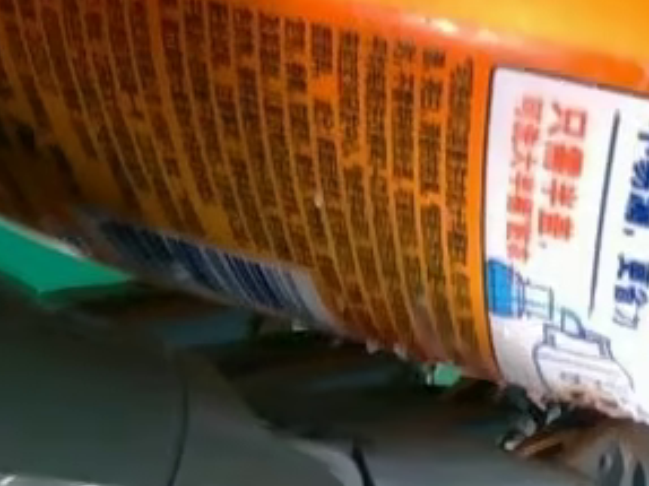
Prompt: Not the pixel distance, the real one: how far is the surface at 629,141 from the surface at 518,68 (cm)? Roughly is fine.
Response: 1 cm

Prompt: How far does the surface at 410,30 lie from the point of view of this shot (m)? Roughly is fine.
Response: 0.09 m

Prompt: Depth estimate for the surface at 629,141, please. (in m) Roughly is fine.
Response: 0.08 m

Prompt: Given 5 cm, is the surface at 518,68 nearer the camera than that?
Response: No

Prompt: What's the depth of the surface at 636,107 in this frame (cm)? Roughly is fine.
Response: 8 cm

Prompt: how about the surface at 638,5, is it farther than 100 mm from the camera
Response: No

